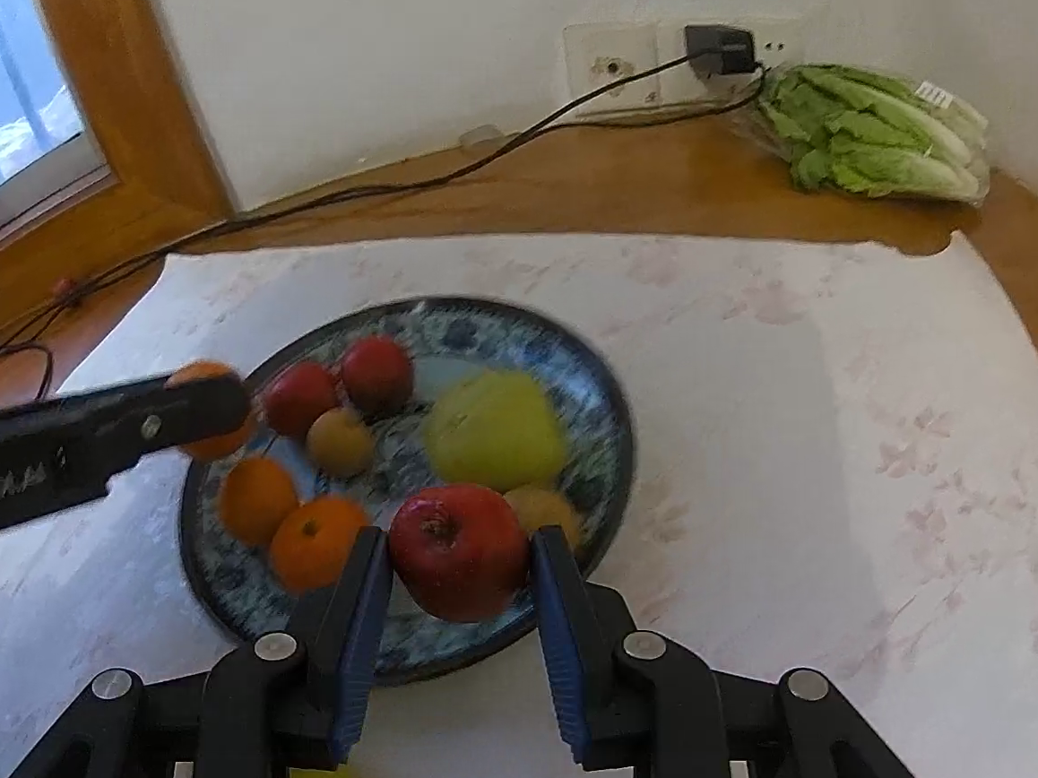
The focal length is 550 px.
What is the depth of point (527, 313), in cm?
23.7
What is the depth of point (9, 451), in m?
0.08
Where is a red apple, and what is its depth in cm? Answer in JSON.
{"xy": [454, 540], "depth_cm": 10.8}
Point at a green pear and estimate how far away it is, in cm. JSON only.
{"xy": [495, 431], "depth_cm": 16.3}
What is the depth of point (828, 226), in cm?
28.5
